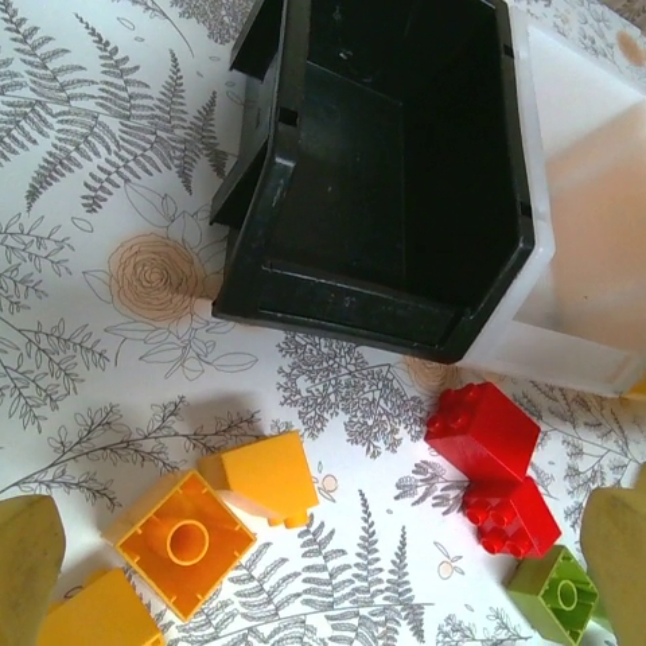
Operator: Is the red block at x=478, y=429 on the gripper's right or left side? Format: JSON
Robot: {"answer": "right"}
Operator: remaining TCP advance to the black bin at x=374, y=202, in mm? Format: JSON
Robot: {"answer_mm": 219}
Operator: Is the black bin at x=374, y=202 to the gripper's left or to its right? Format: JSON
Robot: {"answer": "right"}
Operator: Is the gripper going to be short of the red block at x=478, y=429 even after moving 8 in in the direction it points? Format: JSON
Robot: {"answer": false}
